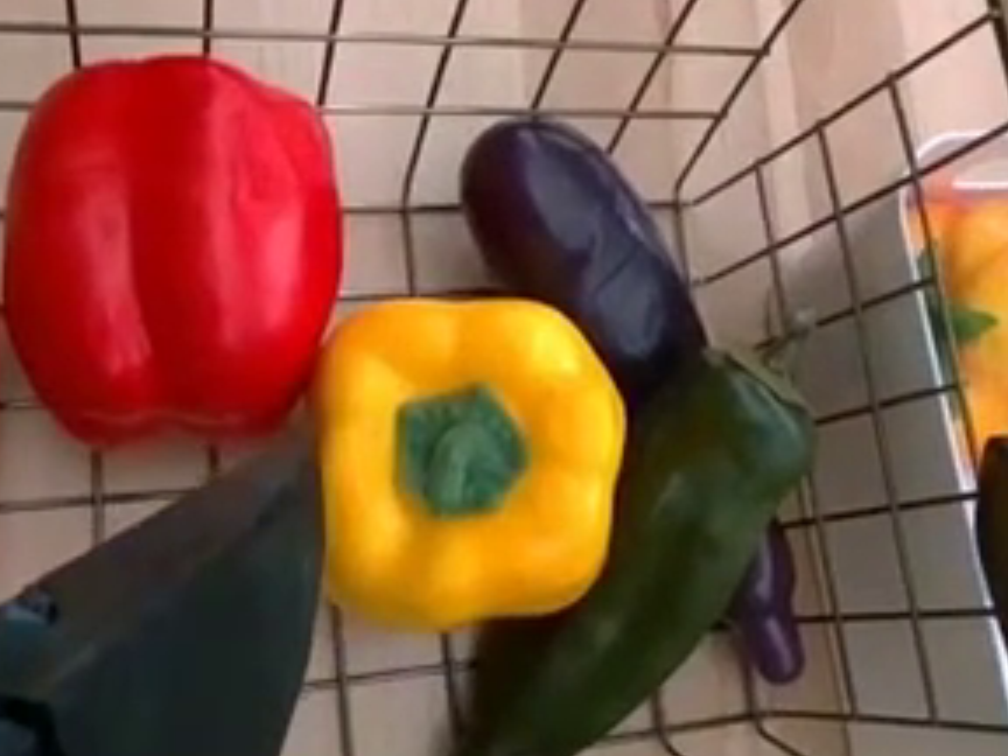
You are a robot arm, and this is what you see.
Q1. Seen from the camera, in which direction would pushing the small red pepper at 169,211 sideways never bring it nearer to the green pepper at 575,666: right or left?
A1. Left.

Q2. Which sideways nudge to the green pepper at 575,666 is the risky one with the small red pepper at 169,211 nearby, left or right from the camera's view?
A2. Left.

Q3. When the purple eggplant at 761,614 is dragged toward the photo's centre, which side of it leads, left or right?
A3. Left.

